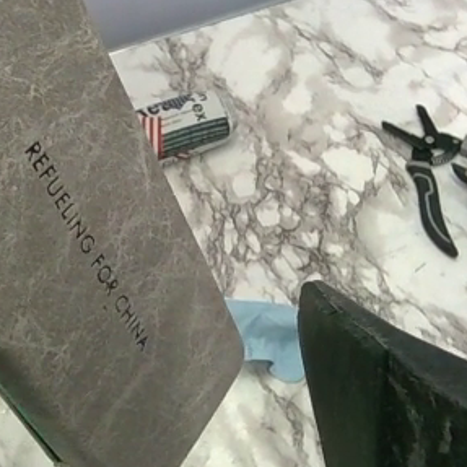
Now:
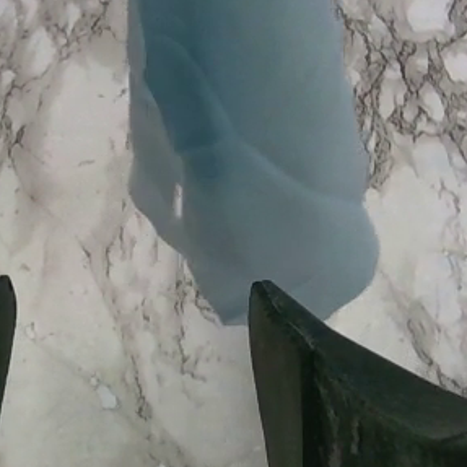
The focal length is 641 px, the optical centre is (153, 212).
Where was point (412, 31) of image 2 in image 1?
[236, 197]
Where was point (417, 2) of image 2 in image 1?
[237, 178]
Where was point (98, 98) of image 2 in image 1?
hidden
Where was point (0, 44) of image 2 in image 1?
out of view
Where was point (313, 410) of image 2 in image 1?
on the gripper
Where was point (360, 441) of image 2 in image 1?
on the gripper
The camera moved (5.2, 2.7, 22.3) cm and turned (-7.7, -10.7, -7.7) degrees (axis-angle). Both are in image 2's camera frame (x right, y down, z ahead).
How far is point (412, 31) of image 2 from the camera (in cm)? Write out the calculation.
Same point in image 1: (236, 197)
Lens distortion: small
With the camera's turn undone = (236, 197) rotated by (7.7, 10.7, 7.7) degrees = (371, 128)
Shift in y = 128 − 31 = 97 px
Pixels from centre = 128 − 212 = -84 px
Depth = (focal length × move down − pixels from centre × move ahead) ÷ shift = (641 × 2.7 − (-84) × 22.3) ÷ 97 = (1730.7 − (-1873.2)) ÷ 97 = 3603.9 ÷ 97 = 37.2 cm
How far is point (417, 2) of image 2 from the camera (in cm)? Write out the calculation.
Same point in image 1: (237, 178)
Lens distortion: small
With the camera's turn undone = (237, 178) rotated by (7.7, 10.7, 7.7) degrees = (376, 108)
Shift in y = 108 − 2 = 106 px
Pixels from centre = 108 − 212 = -104 px
Depth = (focal length × move down − pixels from centre × move ahead) ÷ shift = (641 × 2.7 − (-104) × 22.3) ÷ 106 = (1730.7 − (-2319.2)) ÷ 106 = 4049.9 ÷ 106 = 38.2 cm
